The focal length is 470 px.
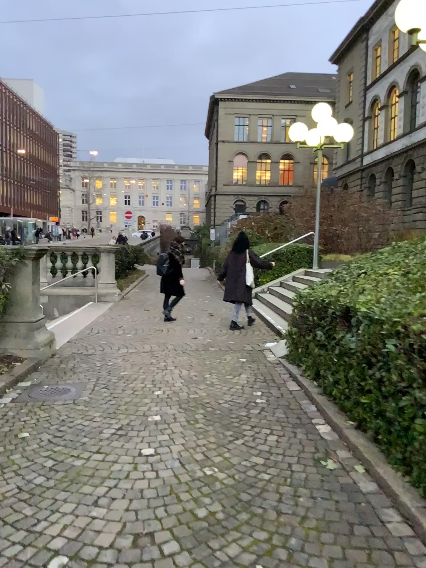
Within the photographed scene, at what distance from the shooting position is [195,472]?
2982 mm

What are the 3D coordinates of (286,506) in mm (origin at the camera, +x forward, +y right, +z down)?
(2607, 412, 1267)

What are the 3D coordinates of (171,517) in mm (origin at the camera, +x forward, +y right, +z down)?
(2508, -220, 1278)

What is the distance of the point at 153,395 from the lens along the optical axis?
4.43 m

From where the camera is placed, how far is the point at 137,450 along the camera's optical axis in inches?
129

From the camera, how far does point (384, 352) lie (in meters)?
3.19

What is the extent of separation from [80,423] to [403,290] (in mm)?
2745

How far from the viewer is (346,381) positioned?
12.4 ft

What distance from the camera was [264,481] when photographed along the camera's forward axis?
287 cm

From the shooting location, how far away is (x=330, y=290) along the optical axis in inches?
187

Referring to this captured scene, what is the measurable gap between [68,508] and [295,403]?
88.5 inches

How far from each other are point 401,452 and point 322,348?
5.74ft

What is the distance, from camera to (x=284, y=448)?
3.32 m

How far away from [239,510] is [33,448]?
64.3 inches

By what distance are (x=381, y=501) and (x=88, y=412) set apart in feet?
7.97

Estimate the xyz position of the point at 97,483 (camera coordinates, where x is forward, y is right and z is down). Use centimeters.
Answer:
(284, -69, 125)

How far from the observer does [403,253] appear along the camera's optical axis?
4828mm
